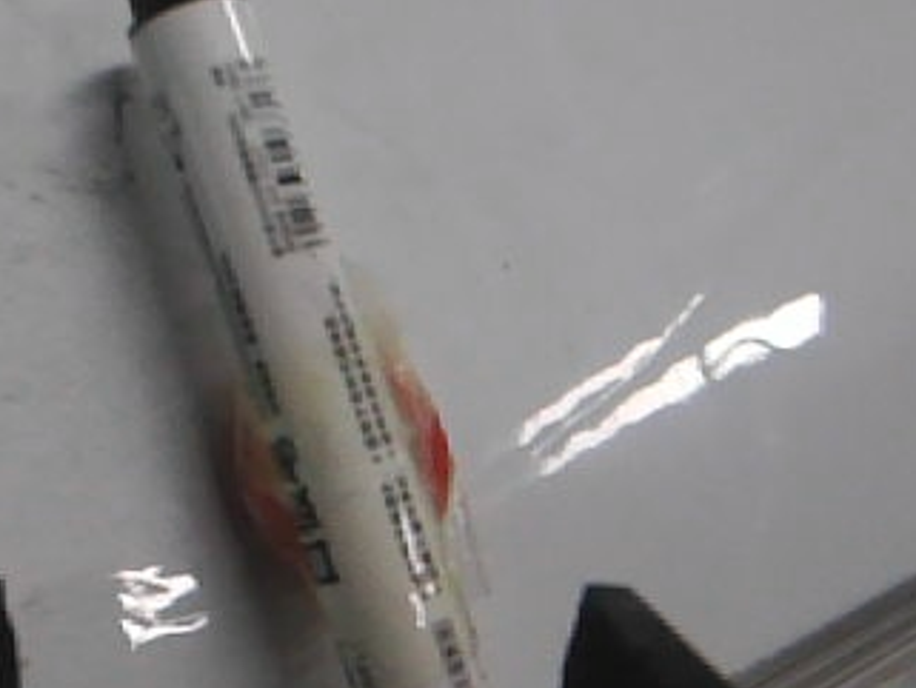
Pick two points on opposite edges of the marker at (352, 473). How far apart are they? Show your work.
Real size ≈ 1.7 cm
Opposite edges: (287, 499), (412, 450)
Apparent size = √((412 - 287)² + (499 - 450)²) = 134 px
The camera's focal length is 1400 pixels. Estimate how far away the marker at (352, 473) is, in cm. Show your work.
Depth = focal length × real size / apparent size = 1400 × 1.7 / 134 = 17.8 cm
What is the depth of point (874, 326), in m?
0.243
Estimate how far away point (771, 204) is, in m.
0.239
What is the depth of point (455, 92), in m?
0.217
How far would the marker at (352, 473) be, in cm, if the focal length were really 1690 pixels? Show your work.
Depth = focal length × real size / apparent size = 1690 × 1.7 / 134 = 21.4 cm
